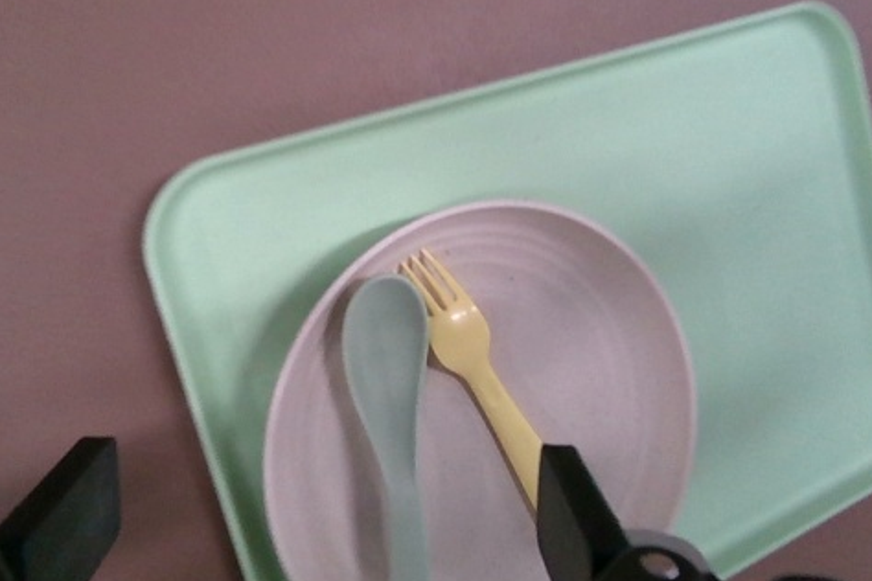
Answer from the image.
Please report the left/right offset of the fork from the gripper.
Right by 4.4 cm.
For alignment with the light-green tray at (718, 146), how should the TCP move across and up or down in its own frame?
Right by 17.9 cm; up by 7.9 cm.
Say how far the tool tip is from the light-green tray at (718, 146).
About 27.5 cm.
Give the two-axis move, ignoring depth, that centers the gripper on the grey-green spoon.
Right by 1.5 cm; up by 1.2 cm.
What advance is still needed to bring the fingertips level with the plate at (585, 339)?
About 14.5 cm.
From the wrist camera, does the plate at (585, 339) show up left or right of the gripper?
Right.
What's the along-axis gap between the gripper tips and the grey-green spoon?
About 10.4 cm.
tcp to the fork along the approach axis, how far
About 11.8 cm.
